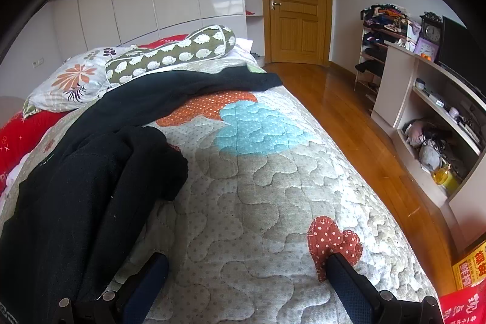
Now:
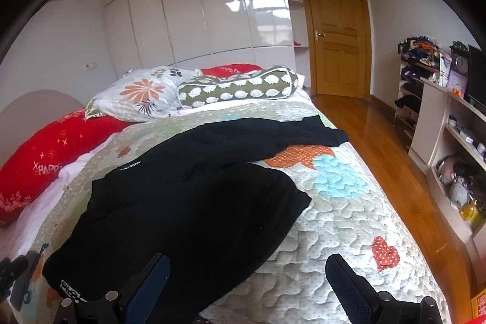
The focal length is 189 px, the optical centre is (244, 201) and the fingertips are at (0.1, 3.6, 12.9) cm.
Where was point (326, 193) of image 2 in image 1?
[232, 149]
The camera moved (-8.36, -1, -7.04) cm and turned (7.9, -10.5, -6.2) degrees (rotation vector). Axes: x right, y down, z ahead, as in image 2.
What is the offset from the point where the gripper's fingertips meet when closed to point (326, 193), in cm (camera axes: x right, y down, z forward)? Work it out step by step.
In image 1: (232, 149)
Lens distortion: too large to triangulate
Estimated depth ≈ 22.4 cm
Right of the camera ≈ 10.5 cm
Down from the camera ≈ -1.1 cm
Offset = (right, down, depth) − fingertips = (10.5, -1.1, 22.4) − (0.1, 3.6, 12.9) = (10.4, -4.7, 9.5) cm
Between the fingers? no
